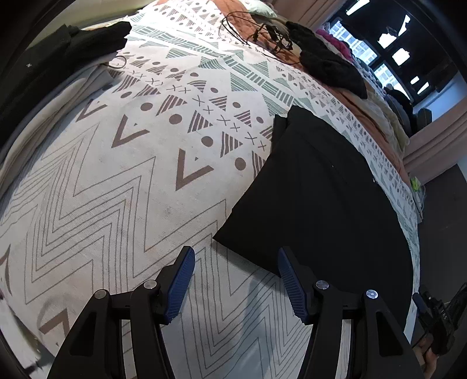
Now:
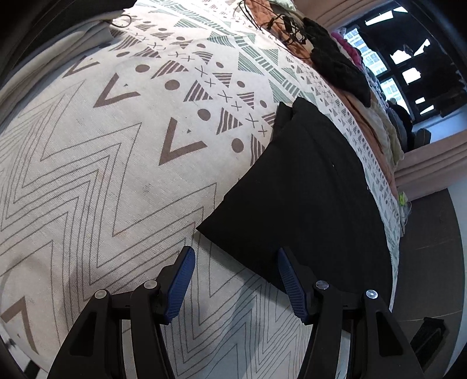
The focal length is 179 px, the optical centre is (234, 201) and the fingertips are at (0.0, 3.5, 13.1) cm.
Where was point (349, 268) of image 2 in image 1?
[363, 259]
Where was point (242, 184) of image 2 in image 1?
[247, 196]
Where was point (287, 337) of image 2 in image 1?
[306, 330]
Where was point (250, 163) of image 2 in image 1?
[253, 178]
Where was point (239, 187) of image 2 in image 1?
[245, 199]
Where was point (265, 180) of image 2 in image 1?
[266, 192]
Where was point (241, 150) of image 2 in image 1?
[244, 167]
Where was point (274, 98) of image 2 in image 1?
[270, 112]
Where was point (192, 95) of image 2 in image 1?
[194, 125]
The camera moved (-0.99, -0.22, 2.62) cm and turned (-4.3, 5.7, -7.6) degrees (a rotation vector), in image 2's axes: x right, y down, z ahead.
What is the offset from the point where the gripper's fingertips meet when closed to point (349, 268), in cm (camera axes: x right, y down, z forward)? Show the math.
In image 1: (363, 259)
Lens distortion: too large to triangulate
Estimated depth ≈ 22.2 cm
Right of the camera ≈ 17.9 cm
Down from the camera ≈ 10.3 cm
Offset = (right, down, depth) − fingertips = (17.9, 10.3, 22.2) − (0.0, 3.5, 13.1) = (17.9, 6.8, 9.1) cm
Is that point where the fingertips would close? no
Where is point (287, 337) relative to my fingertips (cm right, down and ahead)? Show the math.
In image 1: (306, 330)
Lens distortion: significant, but it mostly cancels in the depth
Corrected for the turn = (306, 330) rotated by (4.3, -5.7, 7.6) degrees = (268, 314)
Disparity in y = 314 − 337 = -23 px
Pixels from centre = 314 − 201 = 113 px
Depth = (focal length × move down − pixels from centre × move ahead) ÷ disparity = (179 × (-0.22) − 113 × 2.62) ÷ (-23) = (-39.38 − 296.06) ÷ (-23) = -335.44 ÷ (-23) = 14.6 cm
Right of the camera ≈ 5.7 cm
Down from the camera ≈ 14.8 cm
Offset = (right, down, depth) − fingertips = (5.7, 14.8, 14.6) − (0.0, 3.5, 13.1) = (5.7, 11.3, 1.5) cm
Is that point where the fingertips would close? no
